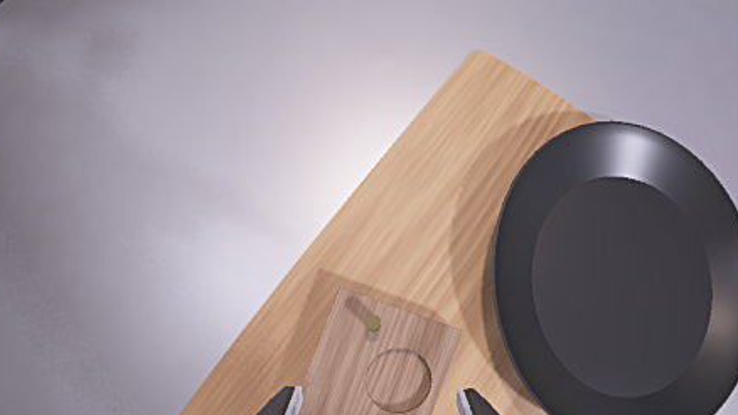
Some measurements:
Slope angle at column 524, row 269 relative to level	32 deg
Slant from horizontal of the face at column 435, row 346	0 deg
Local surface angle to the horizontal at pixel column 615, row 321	0 deg
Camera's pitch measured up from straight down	20 deg
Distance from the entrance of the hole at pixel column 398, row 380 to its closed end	0.6 cm
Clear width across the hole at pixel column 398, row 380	3.7 cm
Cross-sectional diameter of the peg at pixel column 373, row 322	0.8 cm
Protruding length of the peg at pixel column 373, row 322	1.5 cm
